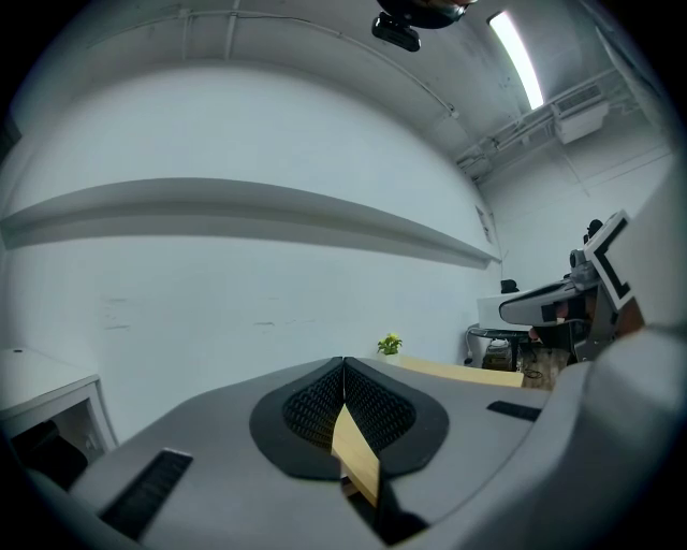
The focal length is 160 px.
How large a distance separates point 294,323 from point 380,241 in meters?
0.656

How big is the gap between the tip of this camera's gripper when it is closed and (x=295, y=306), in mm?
566

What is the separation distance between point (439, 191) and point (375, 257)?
0.996m

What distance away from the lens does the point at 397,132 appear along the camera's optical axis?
3.853ft

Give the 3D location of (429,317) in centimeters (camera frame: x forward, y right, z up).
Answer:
(102.4, 60.1, -28.4)

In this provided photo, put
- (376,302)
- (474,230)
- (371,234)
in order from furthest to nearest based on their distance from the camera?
(474,230) > (371,234) > (376,302)

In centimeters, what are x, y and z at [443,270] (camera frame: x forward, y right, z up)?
(123.6, 85.0, 5.3)

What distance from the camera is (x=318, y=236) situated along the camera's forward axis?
2.444 feet

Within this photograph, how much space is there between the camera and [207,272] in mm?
498

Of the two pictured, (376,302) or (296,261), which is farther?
(376,302)

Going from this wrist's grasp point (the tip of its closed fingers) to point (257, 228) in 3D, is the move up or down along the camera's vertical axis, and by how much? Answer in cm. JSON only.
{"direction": "up", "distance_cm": 25.6}

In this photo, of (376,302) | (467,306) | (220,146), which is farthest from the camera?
(467,306)

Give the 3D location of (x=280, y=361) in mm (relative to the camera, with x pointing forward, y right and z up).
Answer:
(561, -242, -330)

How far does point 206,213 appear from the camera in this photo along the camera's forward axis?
1.715ft

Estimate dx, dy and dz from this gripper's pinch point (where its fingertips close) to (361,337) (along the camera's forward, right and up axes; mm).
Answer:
(636, 79, -242)

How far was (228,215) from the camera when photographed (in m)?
0.566

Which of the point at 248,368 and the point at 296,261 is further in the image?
the point at 296,261

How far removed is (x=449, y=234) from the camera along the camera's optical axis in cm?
109.5

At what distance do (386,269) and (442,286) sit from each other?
0.622m

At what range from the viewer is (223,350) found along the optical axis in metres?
0.475

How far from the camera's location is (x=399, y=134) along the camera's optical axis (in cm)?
117.9

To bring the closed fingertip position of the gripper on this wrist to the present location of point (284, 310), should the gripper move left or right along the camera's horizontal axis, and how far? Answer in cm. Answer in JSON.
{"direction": "left", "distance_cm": 23.8}

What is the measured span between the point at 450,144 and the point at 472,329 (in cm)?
246.4

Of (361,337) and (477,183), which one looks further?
(477,183)

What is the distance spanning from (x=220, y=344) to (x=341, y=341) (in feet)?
1.610

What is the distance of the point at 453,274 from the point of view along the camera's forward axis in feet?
4.312

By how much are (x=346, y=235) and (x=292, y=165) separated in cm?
41.4
